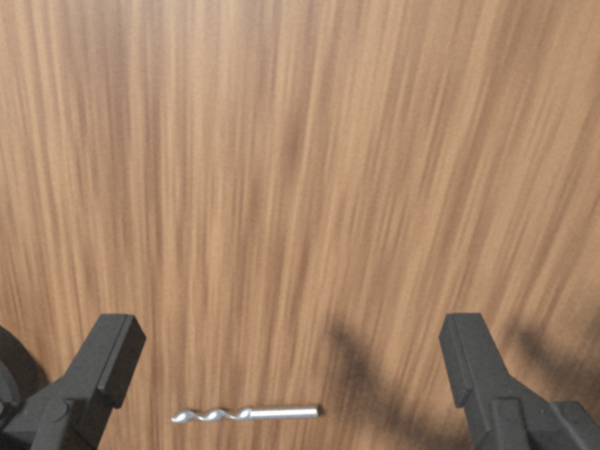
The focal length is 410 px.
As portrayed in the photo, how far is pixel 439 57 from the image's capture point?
0.177m

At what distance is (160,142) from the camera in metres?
0.212

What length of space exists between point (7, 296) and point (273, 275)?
0.174 metres

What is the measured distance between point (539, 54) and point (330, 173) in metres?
0.107

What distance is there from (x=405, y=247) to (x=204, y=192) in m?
0.111

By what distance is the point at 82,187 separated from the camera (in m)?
0.228

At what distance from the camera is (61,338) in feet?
0.902

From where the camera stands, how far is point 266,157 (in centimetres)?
20.7

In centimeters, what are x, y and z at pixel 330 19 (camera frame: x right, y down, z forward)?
(1.4, -9.1, 17.8)

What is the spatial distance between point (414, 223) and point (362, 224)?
0.027m

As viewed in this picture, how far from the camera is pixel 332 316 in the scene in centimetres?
23.9

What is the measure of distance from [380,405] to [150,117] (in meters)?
0.220

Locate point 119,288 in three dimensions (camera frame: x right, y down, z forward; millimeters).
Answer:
(-109, 38, 252)

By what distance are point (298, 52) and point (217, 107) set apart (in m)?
0.047

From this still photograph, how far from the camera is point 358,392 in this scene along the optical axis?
25.9 centimetres

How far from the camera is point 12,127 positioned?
220 millimetres

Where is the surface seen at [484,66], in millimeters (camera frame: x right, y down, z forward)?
(82, -71, 176)

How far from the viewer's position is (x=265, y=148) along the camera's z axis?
0.205 m
